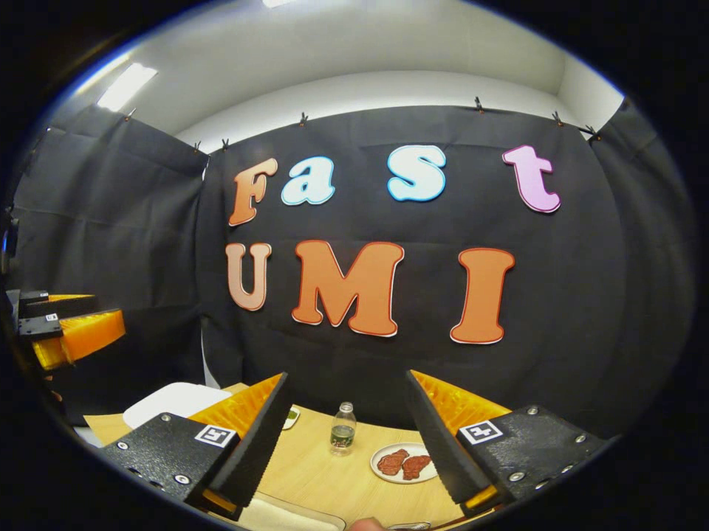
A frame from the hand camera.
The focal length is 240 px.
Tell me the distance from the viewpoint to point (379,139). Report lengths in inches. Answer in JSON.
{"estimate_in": 28.7}
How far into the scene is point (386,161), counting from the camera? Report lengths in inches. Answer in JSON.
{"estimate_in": 27.8}
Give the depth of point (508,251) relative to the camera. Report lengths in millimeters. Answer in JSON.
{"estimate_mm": 551}
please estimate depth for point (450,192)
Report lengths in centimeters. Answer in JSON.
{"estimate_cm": 62.7}
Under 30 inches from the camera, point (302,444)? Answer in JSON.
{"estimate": true}
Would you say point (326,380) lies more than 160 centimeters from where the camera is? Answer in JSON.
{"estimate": false}
